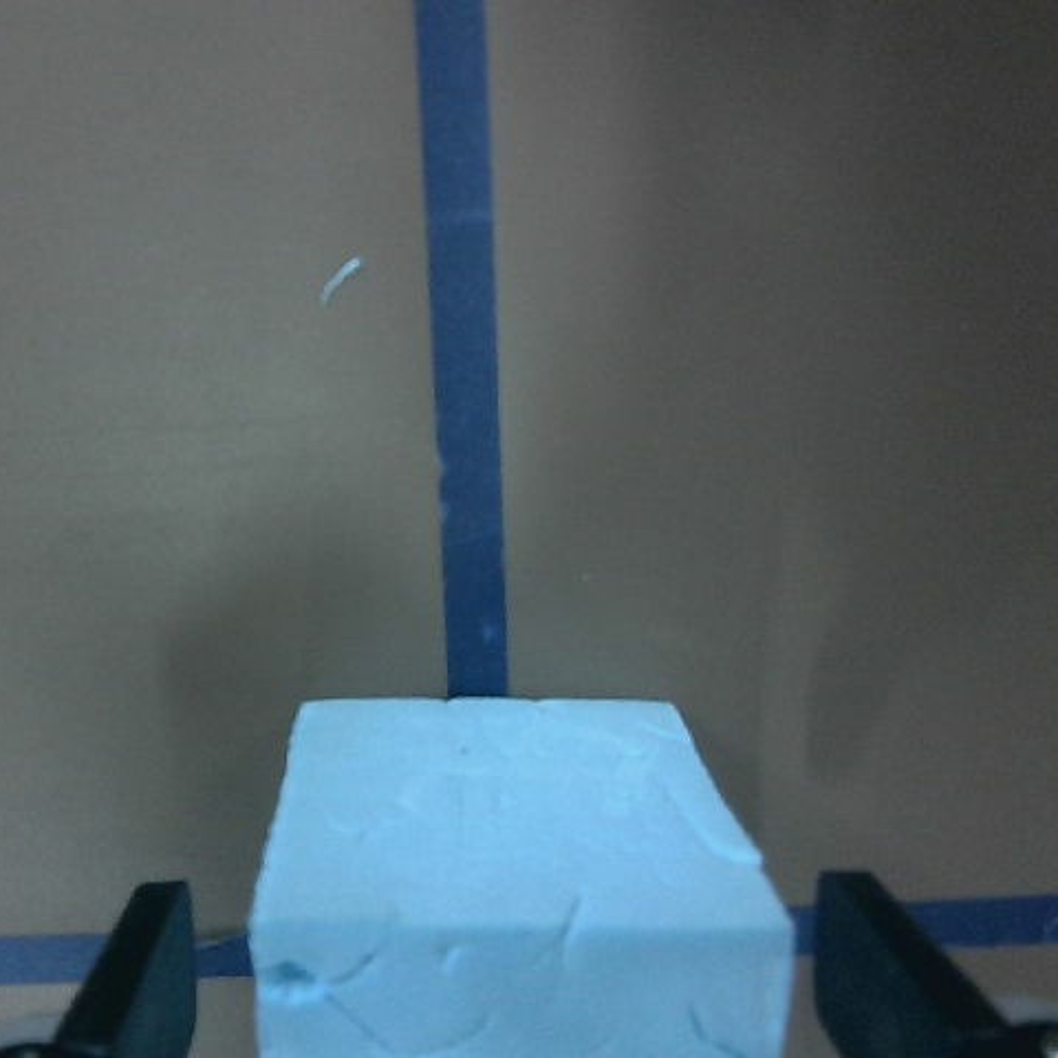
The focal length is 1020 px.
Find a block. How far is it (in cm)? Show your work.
Pixel: (503, 876)
Opposite edges: (261, 878), (765, 878)
Apparent size = 765 - 261 = 504 px
True size ≈ 5.9 cm
Depth = focal length · true size / apparent size = 1020 · 5.9 / 504 = 11.9 cm
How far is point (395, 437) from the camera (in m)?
0.158
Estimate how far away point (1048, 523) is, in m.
0.160
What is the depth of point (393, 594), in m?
0.164
